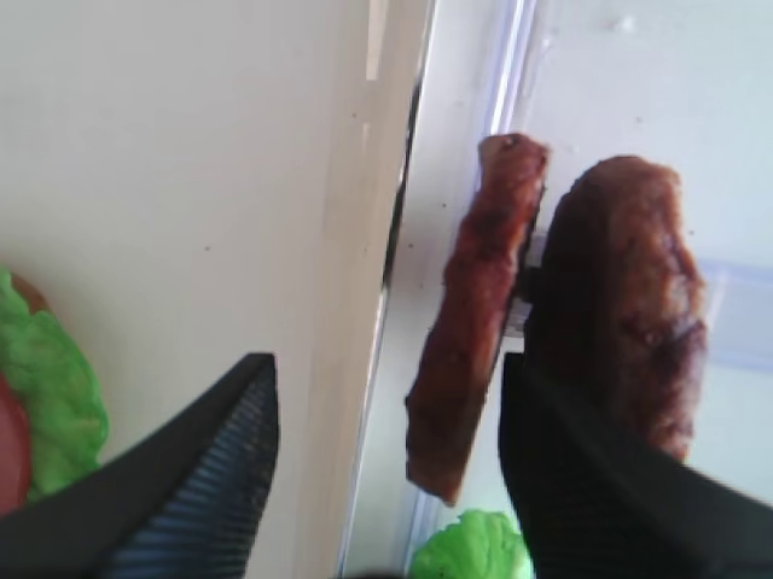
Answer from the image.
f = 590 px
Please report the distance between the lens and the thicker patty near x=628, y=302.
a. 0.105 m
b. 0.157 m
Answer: a
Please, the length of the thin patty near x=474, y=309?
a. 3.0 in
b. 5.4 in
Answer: a
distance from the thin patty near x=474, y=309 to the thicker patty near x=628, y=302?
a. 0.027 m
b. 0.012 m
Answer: a
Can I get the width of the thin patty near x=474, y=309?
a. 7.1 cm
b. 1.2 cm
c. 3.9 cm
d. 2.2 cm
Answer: b
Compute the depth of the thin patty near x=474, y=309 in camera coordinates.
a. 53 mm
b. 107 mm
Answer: b
